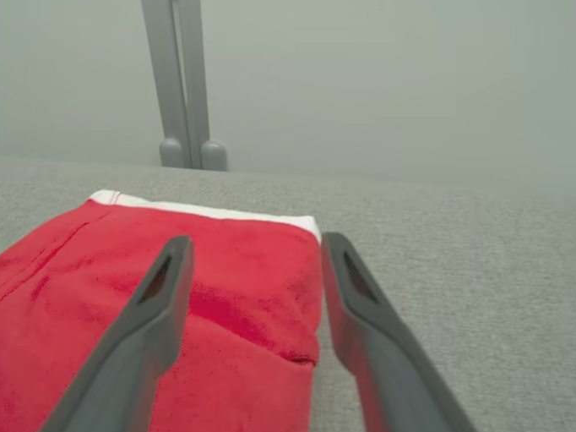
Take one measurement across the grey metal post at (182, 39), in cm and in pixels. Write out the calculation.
True size ~ 7.7 cm
Edges: (148, 44), (202, 37)
Size in pixels = sqrt((202 - 148)**2 + (44 - 37)**2) = 54 px
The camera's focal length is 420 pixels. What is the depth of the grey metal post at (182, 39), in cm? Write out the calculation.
Distance = focal length * true size / size in pixels = 420 * 7.7 / 54 = 59.9 cm
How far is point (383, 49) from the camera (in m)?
0.52
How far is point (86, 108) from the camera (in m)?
0.66
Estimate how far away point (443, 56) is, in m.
0.51
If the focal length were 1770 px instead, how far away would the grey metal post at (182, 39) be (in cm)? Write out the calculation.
Distance = focal length * true size / size in pixels = 1770 * 7.7 / 54 = 252.4 cm
